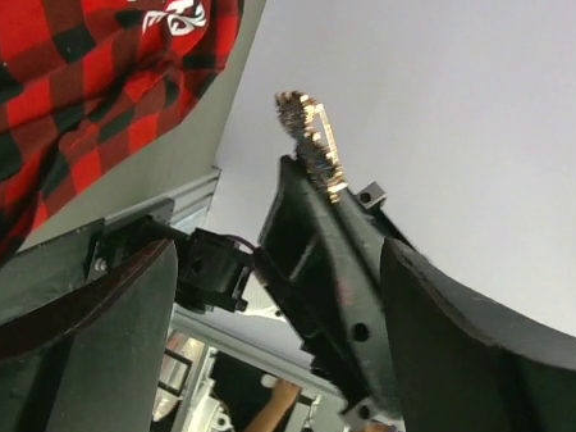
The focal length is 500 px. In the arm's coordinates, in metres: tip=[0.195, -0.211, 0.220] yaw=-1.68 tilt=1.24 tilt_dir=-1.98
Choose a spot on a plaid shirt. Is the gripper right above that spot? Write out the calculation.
Plaid shirt: pixel (48, 21)
Going straight down, the gripper lands: left of the image
Gap right in the image ≈ 0.121 m
Gap up in the image ≈ -0.102 m
Image right, in the arm's axes = (cos(yaw), sin(yaw)) = (cos(-1.68), sin(-1.68)) = (-0.109, -0.994)
Image up, in the arm's axes = (-sin(yaw), cos(yaw)) = (0.994, -0.109)
Move = gap right × image right + gap up × image up = 0.121 × (-0.109, -0.994) + (-0.102) × (0.994, -0.109) = (-0.115, -0.109) m
Target = tip + move = (0.195, -0.211) + (-0.115, -0.109) = (0.080, -0.320) m
Distance to move = √((-0.115)² + (-0.109)²) = 0.158 m
Lined up (within 0.02 m)? 0.158 ≥ 0.02, so no
